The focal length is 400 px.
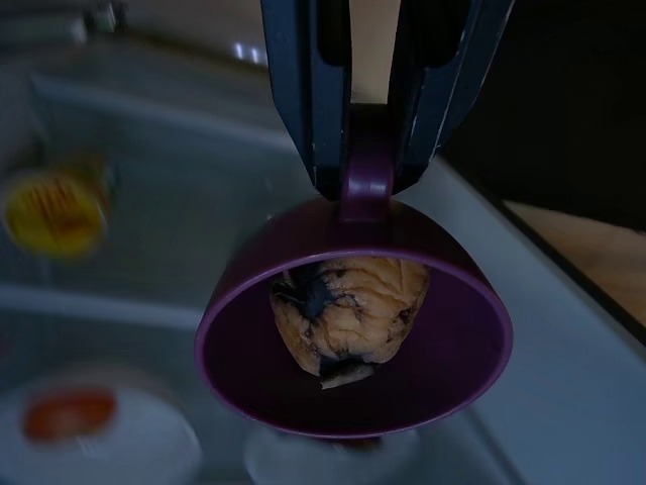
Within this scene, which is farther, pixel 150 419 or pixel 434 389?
pixel 150 419

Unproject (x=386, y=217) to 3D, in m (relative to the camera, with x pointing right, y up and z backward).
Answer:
(0.015, 0.007, -0.096)

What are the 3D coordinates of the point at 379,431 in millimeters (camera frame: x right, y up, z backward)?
(21, -67, -144)

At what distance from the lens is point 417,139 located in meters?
0.08

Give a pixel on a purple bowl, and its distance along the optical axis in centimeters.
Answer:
[353, 322], 12.0 centimeters

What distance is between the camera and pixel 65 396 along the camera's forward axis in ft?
0.98

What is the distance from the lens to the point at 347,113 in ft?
0.24

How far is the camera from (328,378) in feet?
0.44

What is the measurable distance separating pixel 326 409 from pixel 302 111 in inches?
4.59

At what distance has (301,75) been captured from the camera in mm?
69

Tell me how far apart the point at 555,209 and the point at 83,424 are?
3.236ft

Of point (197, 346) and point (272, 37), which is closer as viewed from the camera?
point (272, 37)

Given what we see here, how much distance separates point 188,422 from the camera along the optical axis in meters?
0.34

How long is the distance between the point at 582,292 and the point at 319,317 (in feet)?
0.83

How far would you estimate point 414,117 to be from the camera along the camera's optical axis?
73 millimetres

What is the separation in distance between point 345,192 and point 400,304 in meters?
0.04

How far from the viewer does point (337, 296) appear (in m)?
0.12

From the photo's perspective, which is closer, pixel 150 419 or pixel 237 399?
pixel 237 399
